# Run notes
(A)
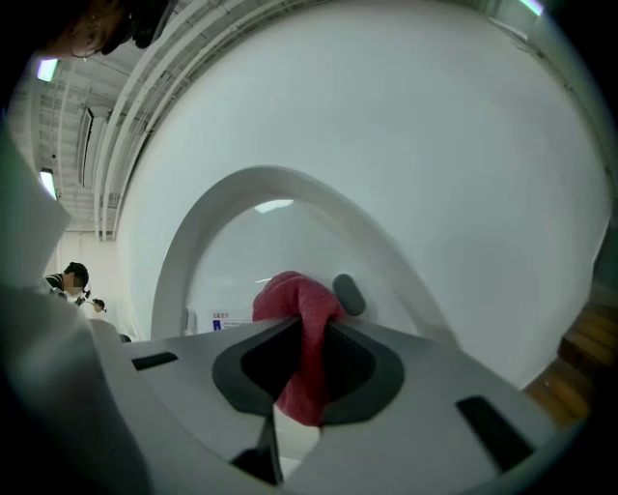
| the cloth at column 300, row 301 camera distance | 10.7 centimetres |
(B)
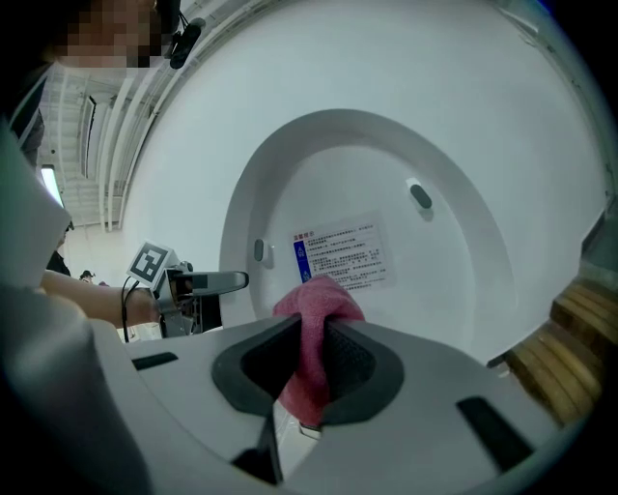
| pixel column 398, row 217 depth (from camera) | 22.4 centimetres |
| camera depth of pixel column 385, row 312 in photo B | 22.1 centimetres |
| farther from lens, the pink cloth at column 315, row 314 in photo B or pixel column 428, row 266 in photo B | Pixel column 428, row 266 in photo B |
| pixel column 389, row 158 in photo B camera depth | 23.0 centimetres |
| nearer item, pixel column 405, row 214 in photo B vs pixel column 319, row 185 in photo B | Pixel column 405, row 214 in photo B |
